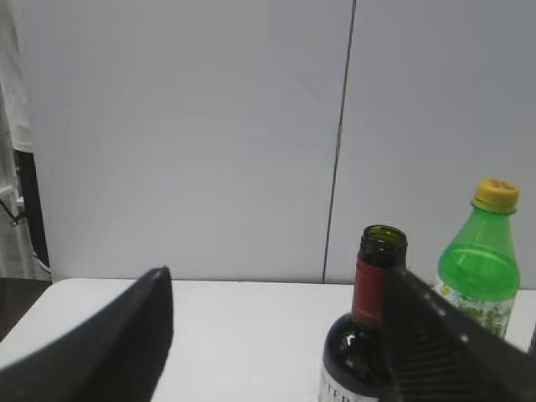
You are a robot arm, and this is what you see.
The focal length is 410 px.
If the image is cropped to the columns between its left edge and the green soda bottle at (479,272)'s center, is the wine bottle at (354,376)'s center inside the crop?
yes
When the green soda bottle at (479,272) and the wine bottle at (354,376) are slid together sideways, which edge of the wine bottle at (354,376) makes contact, right or left?
right
